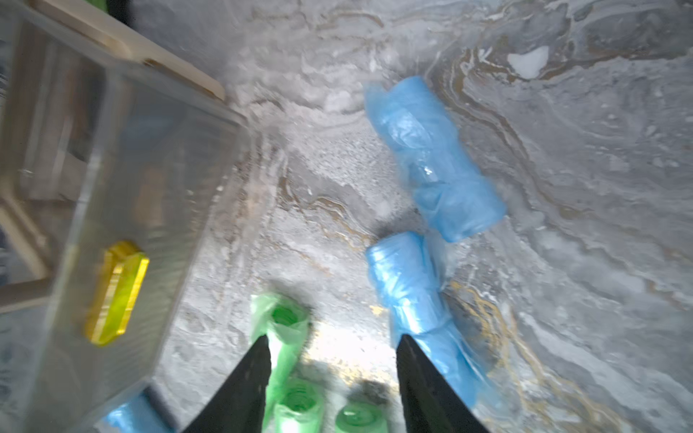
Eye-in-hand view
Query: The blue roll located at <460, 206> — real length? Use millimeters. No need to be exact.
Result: 95
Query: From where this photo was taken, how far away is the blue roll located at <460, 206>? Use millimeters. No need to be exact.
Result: 139
